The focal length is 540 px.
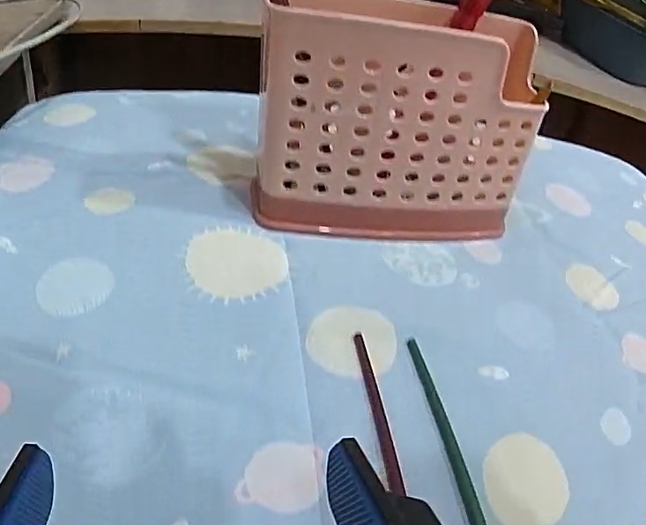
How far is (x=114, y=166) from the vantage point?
38.0cm

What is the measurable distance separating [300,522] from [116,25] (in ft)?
1.822

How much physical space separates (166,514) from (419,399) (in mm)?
139

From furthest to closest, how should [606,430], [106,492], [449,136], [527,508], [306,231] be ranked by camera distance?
[306,231] > [449,136] > [606,430] > [527,508] > [106,492]

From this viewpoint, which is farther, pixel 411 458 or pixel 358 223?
pixel 358 223

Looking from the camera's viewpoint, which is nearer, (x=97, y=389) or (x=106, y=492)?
(x=106, y=492)

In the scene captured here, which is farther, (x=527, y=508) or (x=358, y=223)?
(x=358, y=223)

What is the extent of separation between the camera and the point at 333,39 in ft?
0.899

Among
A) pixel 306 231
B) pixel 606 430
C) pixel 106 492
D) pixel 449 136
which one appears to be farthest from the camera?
pixel 306 231

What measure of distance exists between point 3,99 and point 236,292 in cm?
41.2

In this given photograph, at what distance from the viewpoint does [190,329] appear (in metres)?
0.279

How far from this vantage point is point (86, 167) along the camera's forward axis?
0.373 m

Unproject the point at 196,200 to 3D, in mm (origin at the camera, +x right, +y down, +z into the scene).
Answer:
(-86, -43, 363)

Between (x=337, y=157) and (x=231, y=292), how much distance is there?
10.4 cm

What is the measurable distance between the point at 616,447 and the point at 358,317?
6.87 inches

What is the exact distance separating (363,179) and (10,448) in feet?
0.825

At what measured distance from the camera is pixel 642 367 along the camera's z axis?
1.044 feet

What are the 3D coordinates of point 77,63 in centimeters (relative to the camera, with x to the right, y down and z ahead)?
(-32.3, -28.4, 65.8)

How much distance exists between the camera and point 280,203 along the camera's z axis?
34.7 centimetres

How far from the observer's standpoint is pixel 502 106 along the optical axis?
31.5 cm

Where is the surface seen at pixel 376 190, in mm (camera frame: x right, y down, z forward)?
(36, -46, 349)

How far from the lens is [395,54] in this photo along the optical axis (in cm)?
28.1

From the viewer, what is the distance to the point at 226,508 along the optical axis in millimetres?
211
